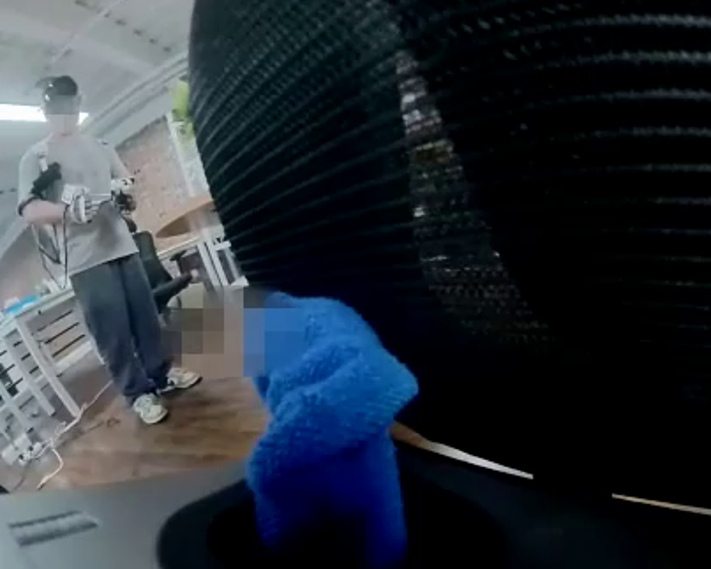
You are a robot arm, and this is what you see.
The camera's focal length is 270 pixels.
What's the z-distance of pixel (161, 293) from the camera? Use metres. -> 1.65
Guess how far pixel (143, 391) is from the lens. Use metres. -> 1.14
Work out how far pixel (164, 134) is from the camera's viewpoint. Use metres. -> 2.60
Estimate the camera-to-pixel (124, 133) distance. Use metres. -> 2.54
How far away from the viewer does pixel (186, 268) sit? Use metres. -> 2.26
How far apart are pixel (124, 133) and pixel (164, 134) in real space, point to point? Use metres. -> 0.68
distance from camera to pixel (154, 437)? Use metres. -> 0.88
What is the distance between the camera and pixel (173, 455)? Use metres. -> 0.78
